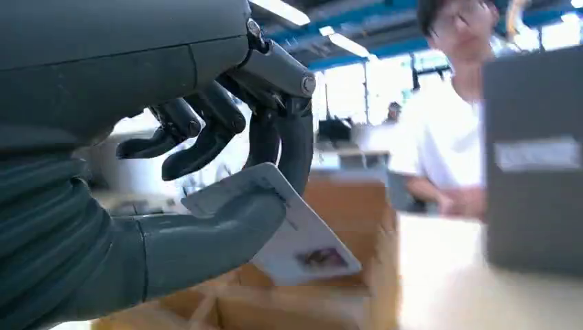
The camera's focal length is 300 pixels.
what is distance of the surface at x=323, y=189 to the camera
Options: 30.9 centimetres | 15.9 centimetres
30.9 centimetres
